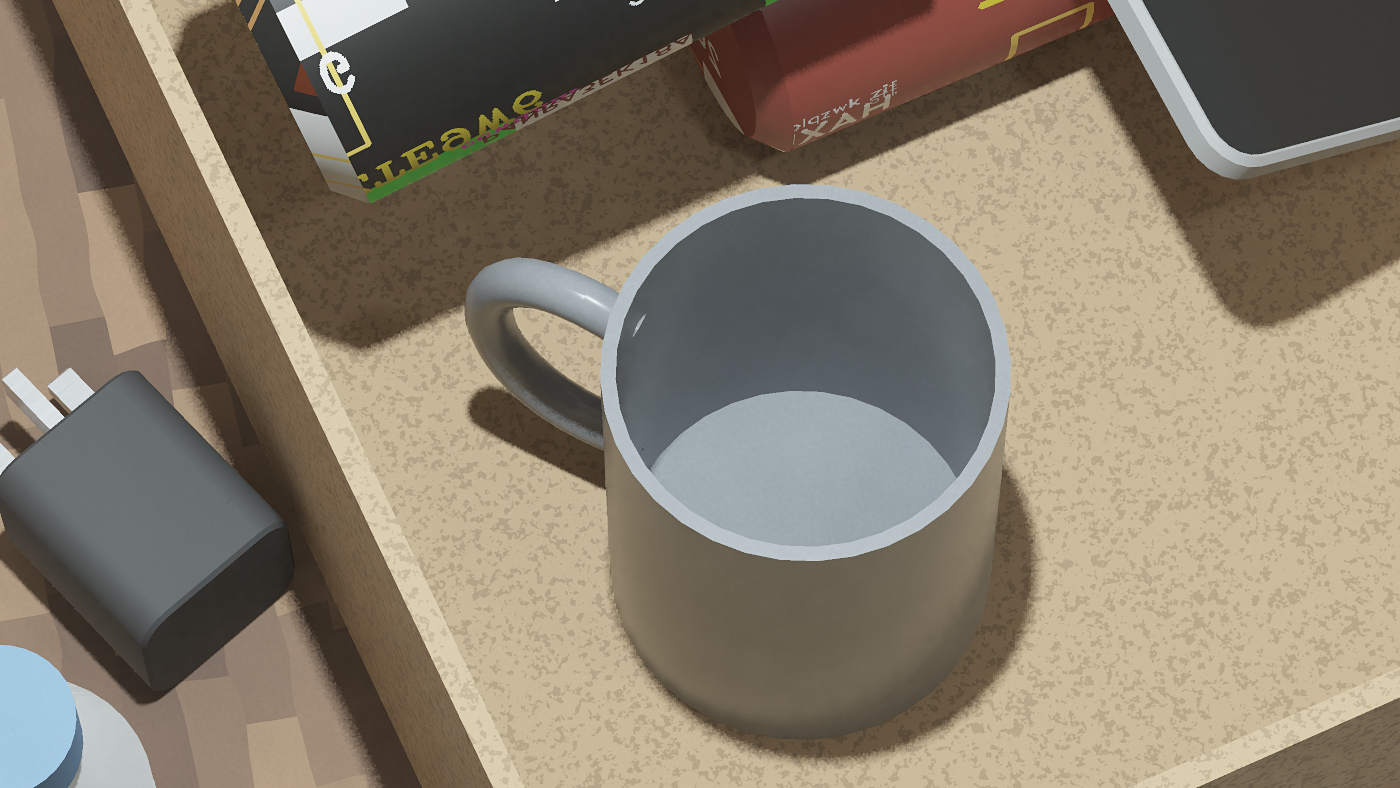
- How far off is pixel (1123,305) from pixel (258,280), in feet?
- Roughly 0.7 ft
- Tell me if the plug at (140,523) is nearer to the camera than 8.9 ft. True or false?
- True
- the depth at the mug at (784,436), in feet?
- Roughly 4.2 ft
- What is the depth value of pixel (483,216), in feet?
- Roughly 4.3 ft
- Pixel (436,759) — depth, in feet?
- Roughly 4.0 ft
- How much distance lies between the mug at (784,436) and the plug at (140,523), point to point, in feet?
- Roughly 0.5 ft
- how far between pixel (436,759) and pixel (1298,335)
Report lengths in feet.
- Roughly 0.7 ft
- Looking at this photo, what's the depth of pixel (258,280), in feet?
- Roughly 3.8 ft
